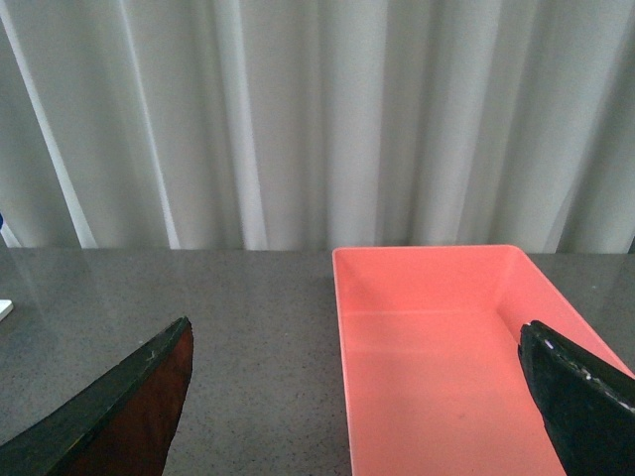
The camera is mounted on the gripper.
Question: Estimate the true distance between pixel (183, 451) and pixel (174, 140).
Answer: roughly 45.1 cm

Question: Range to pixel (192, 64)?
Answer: roughly 59.4 cm

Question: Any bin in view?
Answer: yes

